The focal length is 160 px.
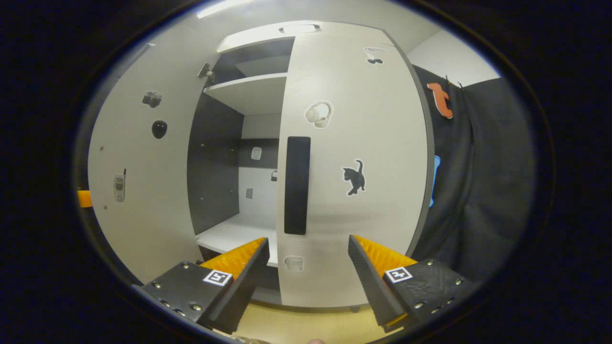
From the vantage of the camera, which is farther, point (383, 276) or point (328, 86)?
point (328, 86)

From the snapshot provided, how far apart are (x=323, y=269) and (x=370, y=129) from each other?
0.278 metres

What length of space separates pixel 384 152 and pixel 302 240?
0.198 metres

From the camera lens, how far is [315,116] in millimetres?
212

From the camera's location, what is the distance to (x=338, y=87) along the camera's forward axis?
0.676ft

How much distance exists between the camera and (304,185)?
0.604 feet

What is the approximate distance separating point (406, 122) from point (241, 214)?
578 mm

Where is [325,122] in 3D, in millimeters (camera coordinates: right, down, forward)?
(28, -89, 211)

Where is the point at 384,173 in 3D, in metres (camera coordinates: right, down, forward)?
(0.116, -0.003, 0.206)

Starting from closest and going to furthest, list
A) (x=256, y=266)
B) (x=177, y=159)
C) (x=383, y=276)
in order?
(x=383, y=276)
(x=256, y=266)
(x=177, y=159)

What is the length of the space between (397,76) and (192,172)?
514mm

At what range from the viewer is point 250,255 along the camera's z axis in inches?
4.14

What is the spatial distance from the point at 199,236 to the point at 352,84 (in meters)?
0.519

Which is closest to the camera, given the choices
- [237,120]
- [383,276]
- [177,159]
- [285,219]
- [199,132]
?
[383,276]

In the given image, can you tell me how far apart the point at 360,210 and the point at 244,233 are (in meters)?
0.330

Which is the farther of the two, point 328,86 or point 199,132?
point 199,132

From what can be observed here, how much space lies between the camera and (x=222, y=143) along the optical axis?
1.374 feet

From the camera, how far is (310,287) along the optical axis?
230 mm

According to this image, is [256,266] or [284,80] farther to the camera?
[284,80]

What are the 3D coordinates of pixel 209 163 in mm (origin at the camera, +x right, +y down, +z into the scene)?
(-274, -40, 369)

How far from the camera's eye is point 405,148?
0.200m

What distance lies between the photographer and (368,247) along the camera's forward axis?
0.114m

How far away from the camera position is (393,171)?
204mm
